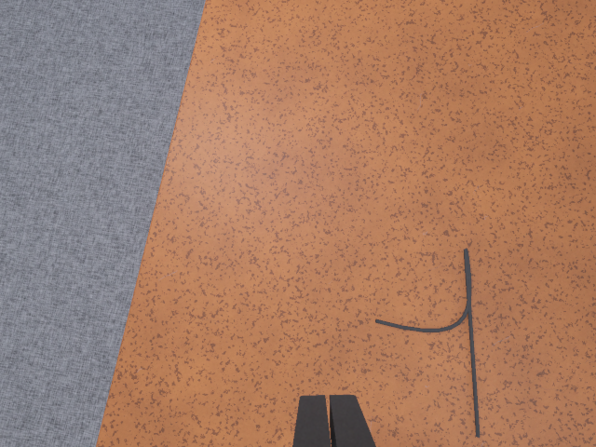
* **the surface at <34, 322> or the surface at <345, 121> in front:** the surface at <345, 121>
* **the surface at <379, 107> to the surface at <345, 121> straight line:** 35 mm
* **distance from camera to the surface at <540, 272>:** 313 mm
* **camera range to the surface at <195, 241>:** 329 mm
* **sensor-to-surface at <166, 339> distance:** 317 mm
